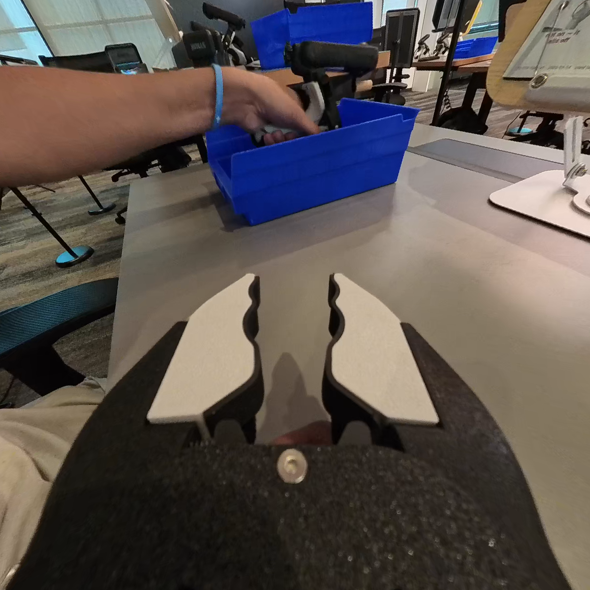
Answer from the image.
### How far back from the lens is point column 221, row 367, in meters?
0.074m

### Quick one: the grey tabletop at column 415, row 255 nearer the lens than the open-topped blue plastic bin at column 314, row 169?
Yep

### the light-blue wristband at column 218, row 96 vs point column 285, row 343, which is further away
The light-blue wristband at column 218, row 96

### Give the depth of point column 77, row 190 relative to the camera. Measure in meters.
2.931m

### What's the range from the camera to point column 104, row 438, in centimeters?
5.7cm

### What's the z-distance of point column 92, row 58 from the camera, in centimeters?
169.1cm

